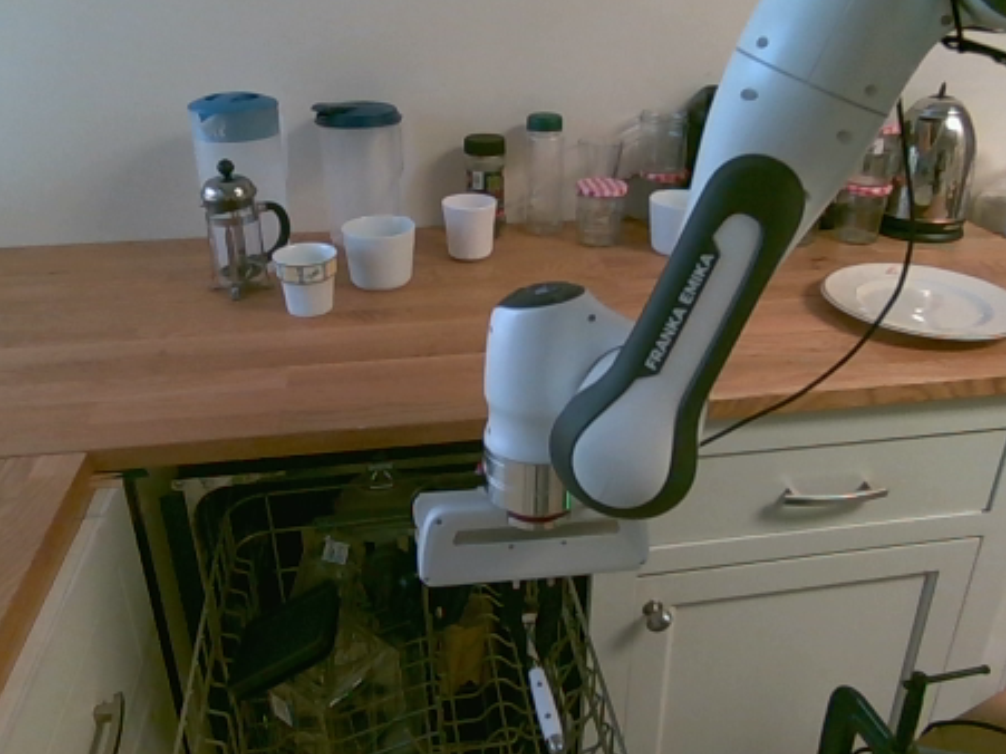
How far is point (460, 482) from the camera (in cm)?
73.7
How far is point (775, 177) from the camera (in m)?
0.540
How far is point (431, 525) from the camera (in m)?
0.732
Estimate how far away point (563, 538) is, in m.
0.753
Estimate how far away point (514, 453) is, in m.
0.700
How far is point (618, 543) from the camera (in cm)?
76.1
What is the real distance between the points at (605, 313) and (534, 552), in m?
0.218
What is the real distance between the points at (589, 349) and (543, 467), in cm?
10.1
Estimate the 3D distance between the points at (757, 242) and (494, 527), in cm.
33.5
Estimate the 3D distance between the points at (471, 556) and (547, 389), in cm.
17.0
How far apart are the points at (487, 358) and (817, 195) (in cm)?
27.2
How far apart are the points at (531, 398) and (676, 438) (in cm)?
13.9
